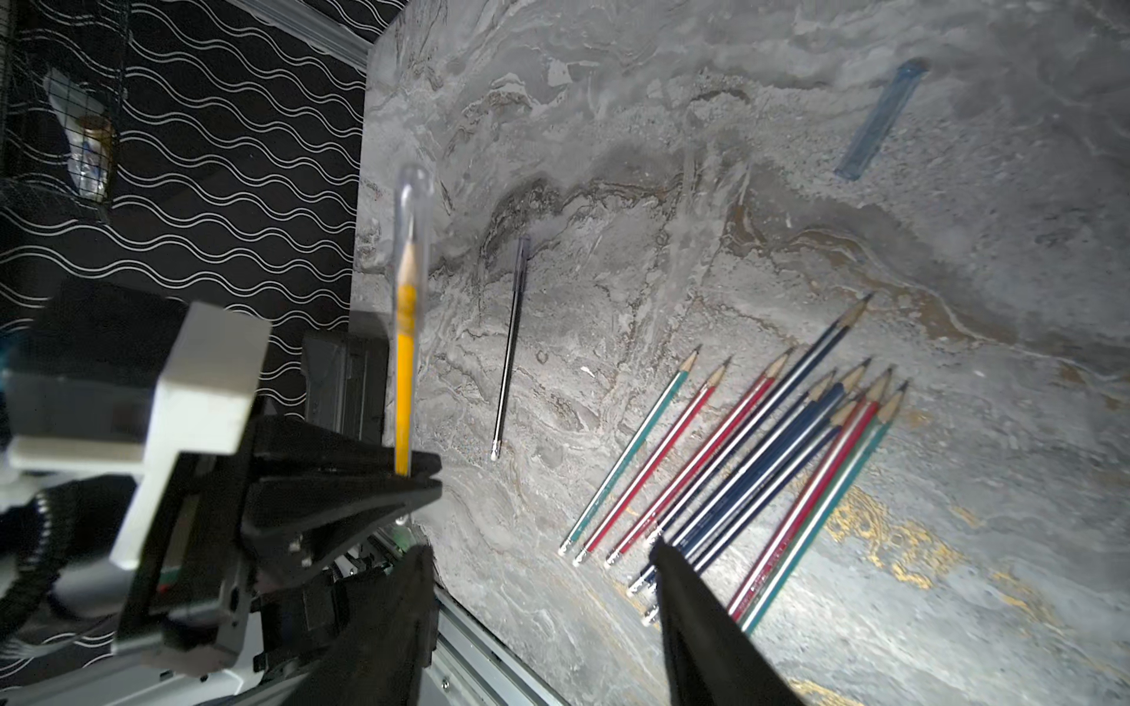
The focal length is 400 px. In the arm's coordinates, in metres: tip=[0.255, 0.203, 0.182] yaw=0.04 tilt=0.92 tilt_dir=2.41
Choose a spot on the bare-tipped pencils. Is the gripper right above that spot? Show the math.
Bare-tipped pencils: pixel (764, 458)
Where the gripper would land: (763, 475)
Offset right in the image ≈ 0.000 m
Offset up in the image ≈ 0.008 m
Image right, in the arm's axes = (cos(yaw), sin(yaw)) = (cos(0.04), sin(0.04)) = (0.999, 0.040)
Image up, in the arm's axes = (-sin(yaw), cos(yaw)) = (-0.040, 0.999)
Move = offset right × image right + offset up × image up = 0.000 × (0.999, 0.040) + 0.008 × (-0.040, 0.999) = (0.000, 0.008) m
Goal = tip + move = (0.255, 0.203) + (0.000, 0.008) = (0.255, 0.211) m
Length of the move = √(0.000² + 0.008²) = 0.008 m
Lined up (within 0.02 m)? 0.008 < 0.02, so yes
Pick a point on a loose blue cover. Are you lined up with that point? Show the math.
Loose blue cover: pixel (884, 115)
Where the gripper would land: (763, 475)
Offset right in the image ≈ 0.065 m
Offset up in the image ≈ 0.167 m
Image right, in the arm's axes = (cos(yaw), sin(yaw)) = (cos(0.04), sin(0.04)) = (0.999, 0.040)
Image up, in the arm's axes = (-sin(yaw), cos(yaw)) = (-0.040, 0.999)
Move = offset right × image right + offset up × image up = 0.065 × (0.999, 0.040) + 0.167 × (-0.040, 0.999) = (0.058, 0.169) m
Goal = tip + move = (0.255, 0.203) + (0.058, 0.169) = (0.313, 0.372) m
Length of the move = √(0.058² + 0.169²) = 0.179 m
Lined up (within 0.02 m)? 0.179 ≥ 0.02, so no
